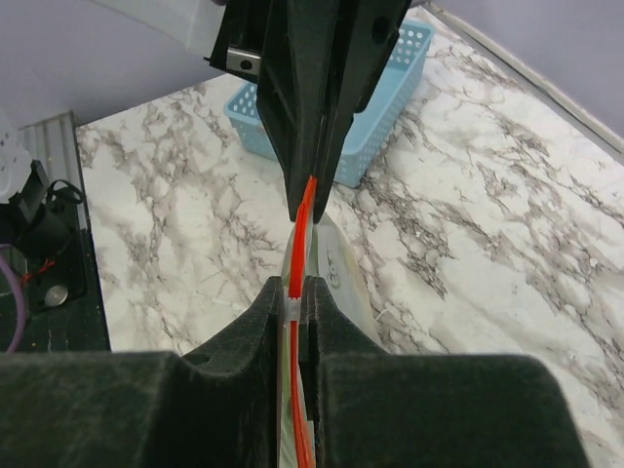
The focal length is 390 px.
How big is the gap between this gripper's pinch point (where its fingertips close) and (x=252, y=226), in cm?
38.2

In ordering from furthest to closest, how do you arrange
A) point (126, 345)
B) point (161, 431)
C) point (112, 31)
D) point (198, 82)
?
point (198, 82), point (112, 31), point (126, 345), point (161, 431)

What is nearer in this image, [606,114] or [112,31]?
[606,114]

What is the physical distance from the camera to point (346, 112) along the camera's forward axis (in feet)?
0.507

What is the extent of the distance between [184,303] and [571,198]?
20.34 inches

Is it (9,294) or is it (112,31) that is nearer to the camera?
(9,294)

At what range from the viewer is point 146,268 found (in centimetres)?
50.2

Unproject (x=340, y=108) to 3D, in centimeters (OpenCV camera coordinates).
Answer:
(1.1, -5.1, 15.3)

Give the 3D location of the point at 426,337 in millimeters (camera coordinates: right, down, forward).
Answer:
(124, 112, 422)

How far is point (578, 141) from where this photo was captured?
54.9cm

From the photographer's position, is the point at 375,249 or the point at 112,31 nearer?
the point at 375,249

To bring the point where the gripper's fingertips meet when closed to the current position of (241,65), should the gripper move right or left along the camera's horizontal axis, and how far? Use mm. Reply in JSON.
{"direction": "left", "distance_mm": 30}

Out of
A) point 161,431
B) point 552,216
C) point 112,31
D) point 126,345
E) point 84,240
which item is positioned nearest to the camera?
point 161,431

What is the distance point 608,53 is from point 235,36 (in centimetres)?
57.6

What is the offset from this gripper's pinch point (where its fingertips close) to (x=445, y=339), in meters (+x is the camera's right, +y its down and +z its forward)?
(0.151, 0.096, 0.270)

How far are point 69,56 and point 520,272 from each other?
2.437 feet

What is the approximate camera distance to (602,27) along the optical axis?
1.700ft

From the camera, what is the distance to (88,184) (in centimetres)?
59.2

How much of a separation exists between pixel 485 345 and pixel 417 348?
0.072 metres

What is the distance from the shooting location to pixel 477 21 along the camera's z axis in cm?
71.5

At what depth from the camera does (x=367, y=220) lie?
51.0 centimetres

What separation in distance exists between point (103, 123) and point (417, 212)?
0.555 m

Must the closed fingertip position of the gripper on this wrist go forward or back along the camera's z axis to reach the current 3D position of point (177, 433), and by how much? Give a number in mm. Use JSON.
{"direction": "back", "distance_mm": 118}

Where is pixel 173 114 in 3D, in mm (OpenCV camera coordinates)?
(-244, -210, 661)

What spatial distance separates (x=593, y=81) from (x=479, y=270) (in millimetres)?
358

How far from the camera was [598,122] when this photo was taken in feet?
1.857

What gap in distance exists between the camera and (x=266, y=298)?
115mm
